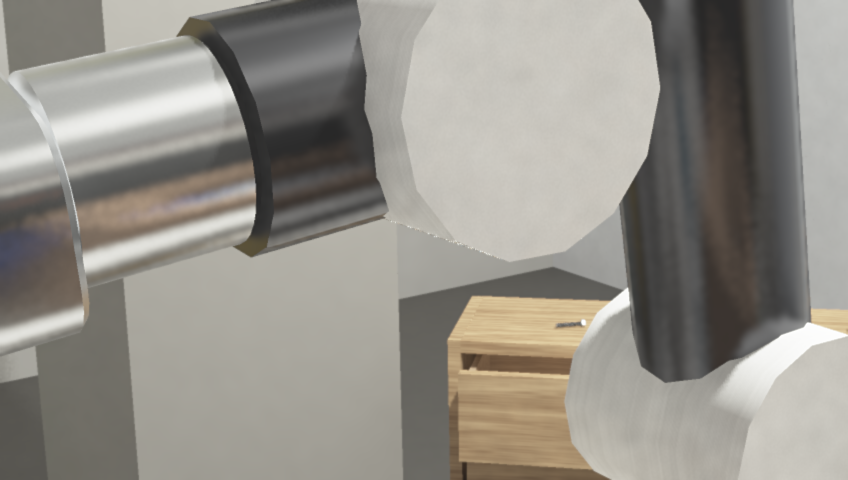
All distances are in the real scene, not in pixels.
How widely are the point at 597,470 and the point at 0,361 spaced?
11.123ft

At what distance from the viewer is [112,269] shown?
0.341 meters

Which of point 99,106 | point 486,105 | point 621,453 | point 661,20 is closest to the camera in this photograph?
point 99,106

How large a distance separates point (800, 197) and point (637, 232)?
6.0 centimetres

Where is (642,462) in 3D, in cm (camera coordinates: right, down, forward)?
(8.3, 8.5, 51.5)

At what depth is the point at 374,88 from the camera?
1.146ft

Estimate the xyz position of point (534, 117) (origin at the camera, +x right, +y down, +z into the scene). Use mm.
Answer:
(30, -33, 362)

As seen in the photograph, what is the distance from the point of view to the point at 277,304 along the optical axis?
65.72 inches

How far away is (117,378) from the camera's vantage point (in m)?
1.663

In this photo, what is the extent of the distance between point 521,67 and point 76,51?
135.9cm

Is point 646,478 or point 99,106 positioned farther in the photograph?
point 646,478

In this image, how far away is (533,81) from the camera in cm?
35.9

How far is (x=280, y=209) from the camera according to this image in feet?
1.145

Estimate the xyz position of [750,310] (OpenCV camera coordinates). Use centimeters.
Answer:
(11.6, 2.5, 48.2)

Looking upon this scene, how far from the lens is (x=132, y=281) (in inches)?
62.06

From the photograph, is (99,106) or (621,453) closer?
(99,106)

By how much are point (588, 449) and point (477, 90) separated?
0.236m

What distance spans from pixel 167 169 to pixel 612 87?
0.125m

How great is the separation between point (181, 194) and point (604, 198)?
120mm

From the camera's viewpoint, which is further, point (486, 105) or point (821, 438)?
point (821, 438)

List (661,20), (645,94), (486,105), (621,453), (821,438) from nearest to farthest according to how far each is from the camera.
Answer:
(486,105) < (645,94) < (661,20) < (821,438) < (621,453)

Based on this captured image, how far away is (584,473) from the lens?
175.4cm

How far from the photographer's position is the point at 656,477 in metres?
0.511
